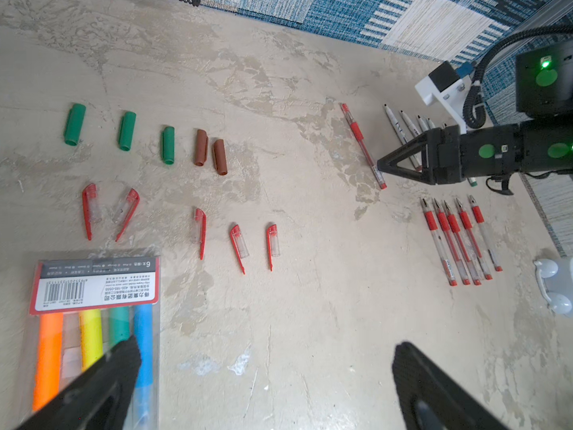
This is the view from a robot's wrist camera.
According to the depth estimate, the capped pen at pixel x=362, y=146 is 44.3 cm from the camera.
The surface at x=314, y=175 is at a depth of 38.2 cm.
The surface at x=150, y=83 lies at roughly 31.4 cm from the camera.
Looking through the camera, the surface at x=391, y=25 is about 56.2 cm away.
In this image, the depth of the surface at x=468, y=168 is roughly 34.4 cm.
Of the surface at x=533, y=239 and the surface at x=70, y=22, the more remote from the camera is the surface at x=533, y=239.
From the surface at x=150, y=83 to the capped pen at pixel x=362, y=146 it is 32.3 cm.
